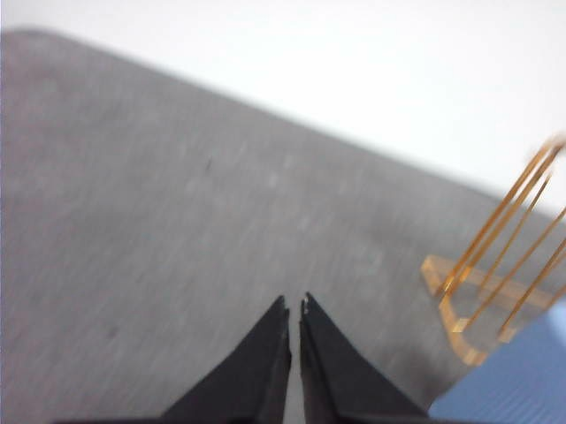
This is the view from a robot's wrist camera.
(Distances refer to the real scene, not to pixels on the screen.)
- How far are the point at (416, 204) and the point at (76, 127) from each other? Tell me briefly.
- The distance is about 39.5 centimetres.
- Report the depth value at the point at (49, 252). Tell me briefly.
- Maybe 26.4 centimetres.
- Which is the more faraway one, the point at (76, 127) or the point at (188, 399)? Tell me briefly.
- My answer is the point at (76, 127).
